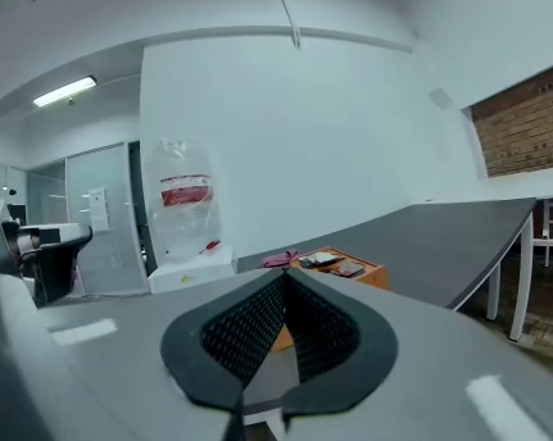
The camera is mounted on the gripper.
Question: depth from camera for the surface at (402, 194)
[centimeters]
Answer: 108.1

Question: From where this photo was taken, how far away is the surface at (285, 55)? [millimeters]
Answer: 898

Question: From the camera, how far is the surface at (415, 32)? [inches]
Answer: 37.8

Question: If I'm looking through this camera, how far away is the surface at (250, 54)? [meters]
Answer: 0.869

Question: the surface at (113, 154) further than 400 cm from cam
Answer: no

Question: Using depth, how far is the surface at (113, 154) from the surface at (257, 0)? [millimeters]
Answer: 2872

